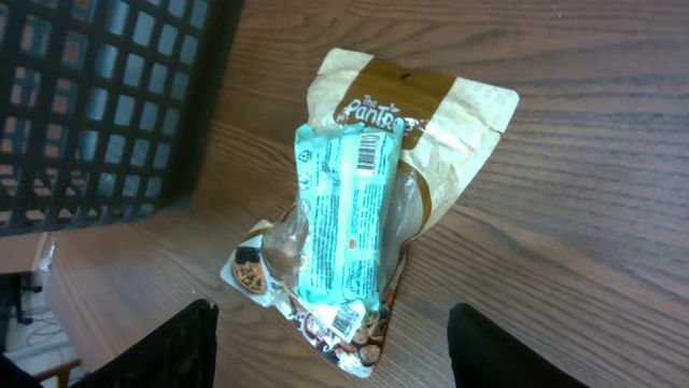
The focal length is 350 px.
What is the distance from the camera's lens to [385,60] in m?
0.28

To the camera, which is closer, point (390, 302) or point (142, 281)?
point (390, 302)

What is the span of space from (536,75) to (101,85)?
1.074 ft

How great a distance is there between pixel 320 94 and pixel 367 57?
4.8cm

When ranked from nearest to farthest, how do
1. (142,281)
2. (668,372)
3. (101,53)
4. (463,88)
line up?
(668,372)
(463,88)
(101,53)
(142,281)

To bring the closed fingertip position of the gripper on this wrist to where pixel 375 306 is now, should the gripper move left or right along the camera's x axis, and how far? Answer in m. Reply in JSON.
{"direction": "right", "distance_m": 0.021}

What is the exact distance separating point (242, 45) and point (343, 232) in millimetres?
265

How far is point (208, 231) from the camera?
389 mm

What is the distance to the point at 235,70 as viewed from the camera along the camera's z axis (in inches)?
15.01

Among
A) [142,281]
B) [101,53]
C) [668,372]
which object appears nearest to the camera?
[668,372]

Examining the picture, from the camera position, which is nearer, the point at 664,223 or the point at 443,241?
the point at 664,223

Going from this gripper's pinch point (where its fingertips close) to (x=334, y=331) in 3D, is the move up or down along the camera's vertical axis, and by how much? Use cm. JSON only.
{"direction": "down", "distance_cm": 6.5}

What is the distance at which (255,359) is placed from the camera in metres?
0.33

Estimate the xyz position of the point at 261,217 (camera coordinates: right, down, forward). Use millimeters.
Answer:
(-79, 24, 344)

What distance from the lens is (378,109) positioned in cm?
24.6

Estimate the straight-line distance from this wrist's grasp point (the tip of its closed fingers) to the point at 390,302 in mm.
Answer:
169

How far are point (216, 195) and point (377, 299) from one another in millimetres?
243

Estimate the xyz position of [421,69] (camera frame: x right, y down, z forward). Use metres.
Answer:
(0.059, -0.091, 0.258)

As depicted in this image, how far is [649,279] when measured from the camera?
0.18 metres

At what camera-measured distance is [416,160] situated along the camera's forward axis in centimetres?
22.8

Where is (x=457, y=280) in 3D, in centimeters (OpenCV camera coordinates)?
(7.8, 5.9, 23.4)

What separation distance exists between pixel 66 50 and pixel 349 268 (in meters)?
0.27

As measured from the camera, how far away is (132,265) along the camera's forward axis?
0.48 m

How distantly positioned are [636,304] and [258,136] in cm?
31.6

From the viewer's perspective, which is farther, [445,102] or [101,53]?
[101,53]

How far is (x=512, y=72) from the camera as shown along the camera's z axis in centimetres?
22.4

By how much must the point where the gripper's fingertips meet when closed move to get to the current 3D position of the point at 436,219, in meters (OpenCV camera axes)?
(0.066, -0.016, 0.145)
